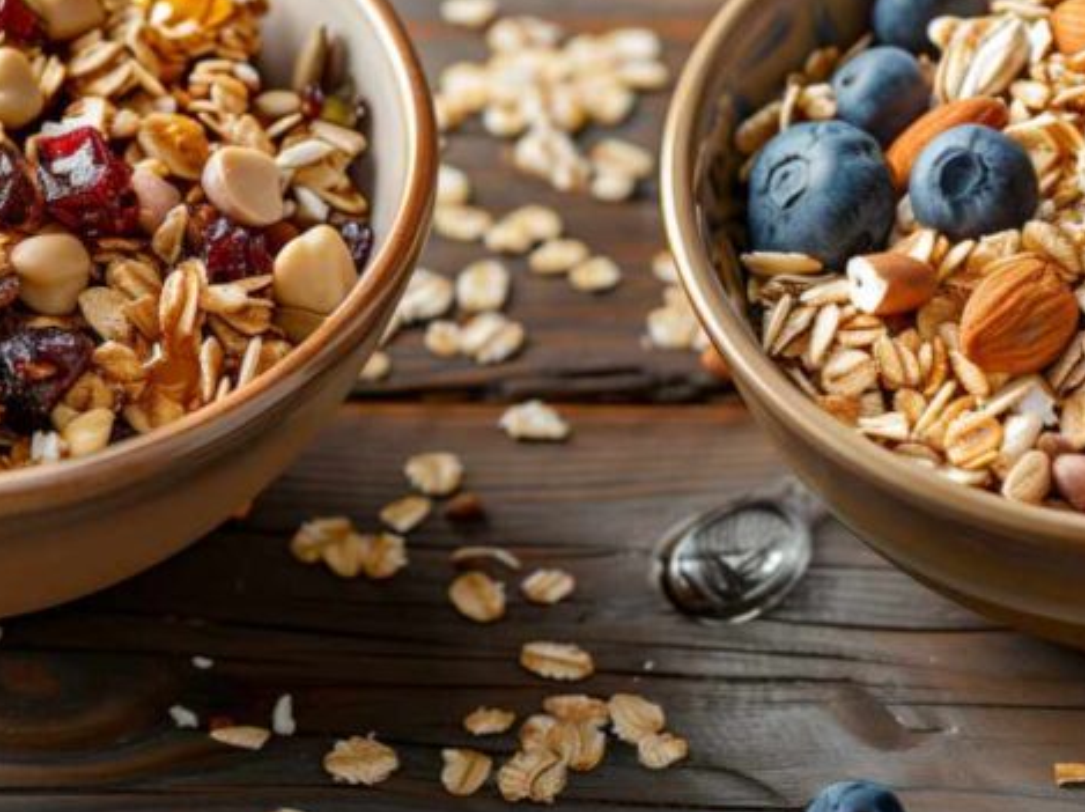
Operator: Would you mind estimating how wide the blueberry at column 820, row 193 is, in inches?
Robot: 0.7in
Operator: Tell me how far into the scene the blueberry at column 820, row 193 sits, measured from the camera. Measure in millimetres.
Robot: 428mm
